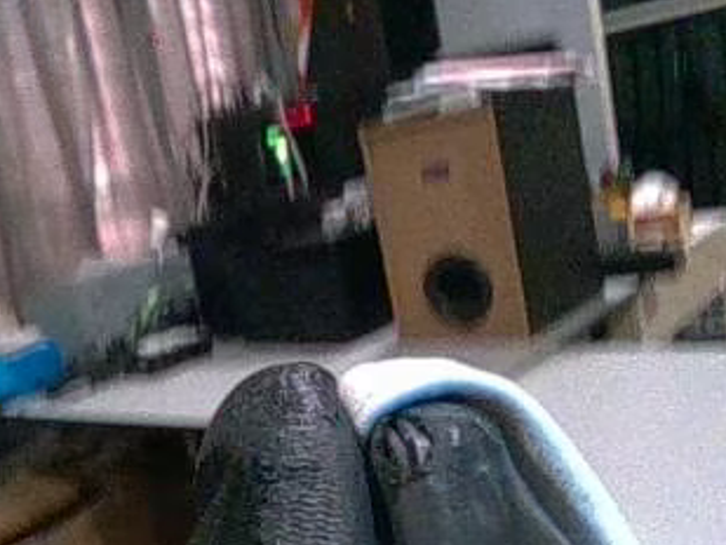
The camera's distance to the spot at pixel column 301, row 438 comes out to 3.1 in.
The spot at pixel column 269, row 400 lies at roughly 3.3 in from the camera.
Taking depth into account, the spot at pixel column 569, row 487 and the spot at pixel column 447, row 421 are 0.4 in apart.
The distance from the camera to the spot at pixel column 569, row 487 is 3.2 in.
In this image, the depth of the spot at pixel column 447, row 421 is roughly 3.2 in.
